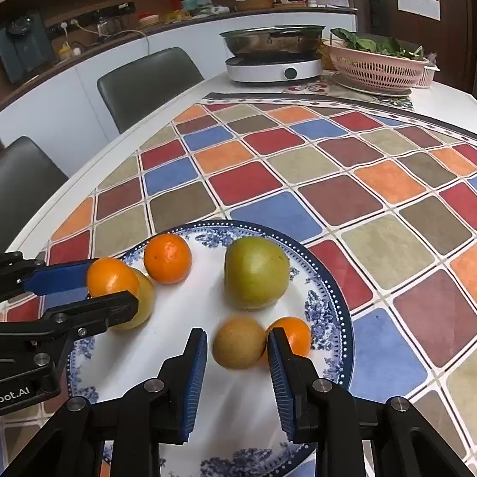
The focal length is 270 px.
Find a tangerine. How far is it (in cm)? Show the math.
Position in the image: (167, 252)
Edge pixels: (167, 233), (167, 283)
Size in the image = 283 - 233 = 50 px
Physical size ≈ 3.9 cm
Distance from the camera = focal length × physical size / size in the image = 270 × 3.9 / 50 = 21.1 cm
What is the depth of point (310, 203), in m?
0.25
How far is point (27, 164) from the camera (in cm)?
55.3
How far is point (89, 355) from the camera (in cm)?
18.1
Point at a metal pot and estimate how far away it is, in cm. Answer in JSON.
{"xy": [284, 39], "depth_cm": 39.8}
